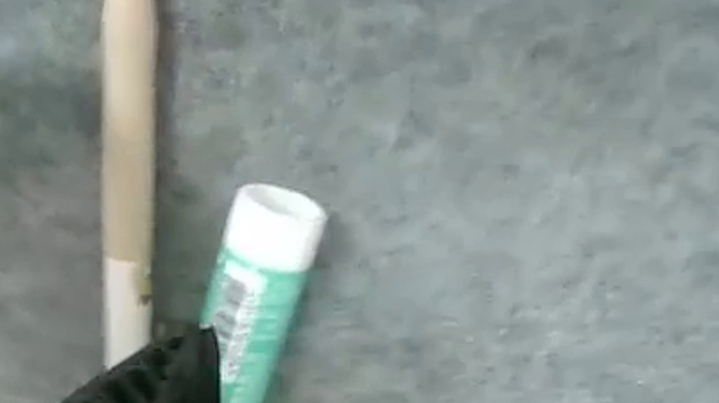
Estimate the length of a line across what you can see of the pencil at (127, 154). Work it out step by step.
Actual size ≈ 1.2 cm
Endpoints: (103, 154), (155, 154)
Apparent size = 155 − 103 = 52 px
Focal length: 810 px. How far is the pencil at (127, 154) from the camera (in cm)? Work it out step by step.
Depth = focal length × actual size ÷ apparent size = 810 × 1.2 ÷ 52 = 18.7 cm
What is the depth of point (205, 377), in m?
0.13
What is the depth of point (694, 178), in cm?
17.0
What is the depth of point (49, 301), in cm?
20.2
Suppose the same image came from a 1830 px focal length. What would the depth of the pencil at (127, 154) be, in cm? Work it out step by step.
Depth = focal length × actual size ÷ apparent size = 1830 × 1.2 ÷ 52 = 42.2 cm
